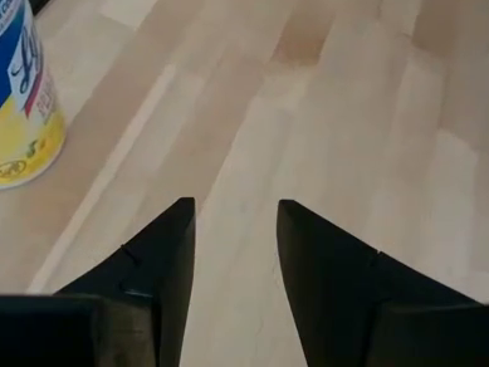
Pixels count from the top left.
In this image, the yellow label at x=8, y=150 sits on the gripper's left.
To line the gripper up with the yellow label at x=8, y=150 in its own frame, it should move 14.4 cm to the left and 4.6 cm down.
